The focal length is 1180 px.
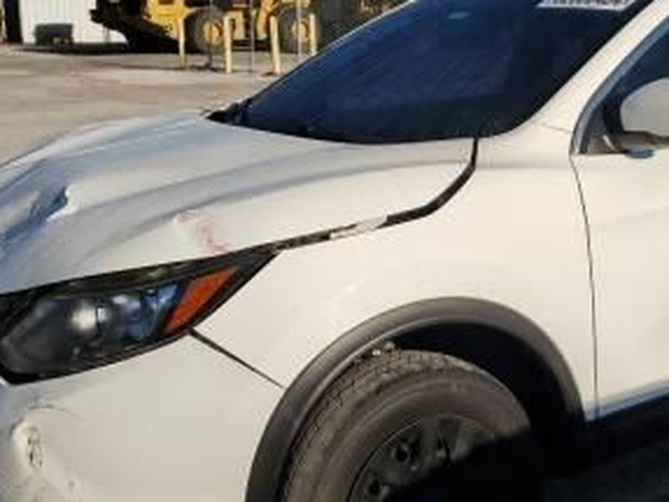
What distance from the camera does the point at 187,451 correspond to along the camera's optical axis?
2.48 m

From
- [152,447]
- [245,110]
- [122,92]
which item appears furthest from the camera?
[122,92]

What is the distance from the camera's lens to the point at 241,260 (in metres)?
2.54

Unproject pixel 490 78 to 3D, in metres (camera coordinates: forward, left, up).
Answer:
(3.36, -0.45, 0.49)

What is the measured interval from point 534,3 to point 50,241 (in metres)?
1.71

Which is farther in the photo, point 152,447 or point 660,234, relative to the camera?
point 660,234

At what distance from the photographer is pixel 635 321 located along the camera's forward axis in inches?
119

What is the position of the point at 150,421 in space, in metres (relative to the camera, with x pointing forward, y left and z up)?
(2.46, 0.37, -0.35)

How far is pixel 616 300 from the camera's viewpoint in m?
2.98

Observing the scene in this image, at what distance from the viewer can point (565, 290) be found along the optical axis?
114 inches

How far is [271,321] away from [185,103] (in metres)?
16.6

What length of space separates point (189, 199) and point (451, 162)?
0.63 meters

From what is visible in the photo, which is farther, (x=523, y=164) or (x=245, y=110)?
(x=245, y=110)

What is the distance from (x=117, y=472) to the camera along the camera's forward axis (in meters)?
2.47

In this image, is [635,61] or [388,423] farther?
[635,61]

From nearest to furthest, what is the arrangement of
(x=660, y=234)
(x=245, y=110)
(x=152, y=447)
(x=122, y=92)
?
1. (x=152, y=447)
2. (x=660, y=234)
3. (x=245, y=110)
4. (x=122, y=92)

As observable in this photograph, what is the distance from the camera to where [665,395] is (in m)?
3.11

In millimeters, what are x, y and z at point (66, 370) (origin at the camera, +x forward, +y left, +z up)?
(2503, 545, -246)

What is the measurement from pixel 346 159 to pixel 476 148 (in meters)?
0.32

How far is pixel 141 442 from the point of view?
2.46m

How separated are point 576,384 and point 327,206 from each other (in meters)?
0.81

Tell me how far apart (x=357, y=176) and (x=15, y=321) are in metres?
0.81

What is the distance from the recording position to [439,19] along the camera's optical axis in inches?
154
